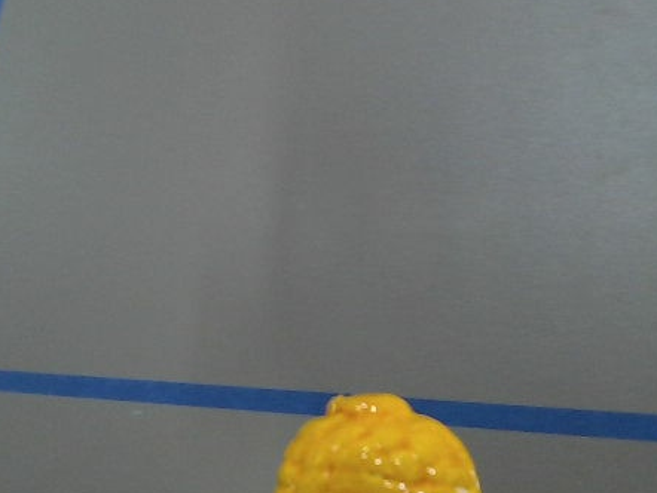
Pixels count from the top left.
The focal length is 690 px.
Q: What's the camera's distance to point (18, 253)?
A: Approx. 36.6 centimetres
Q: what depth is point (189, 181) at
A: Approx. 35.5 centimetres
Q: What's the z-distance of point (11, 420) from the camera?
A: Approx. 33.3 centimetres
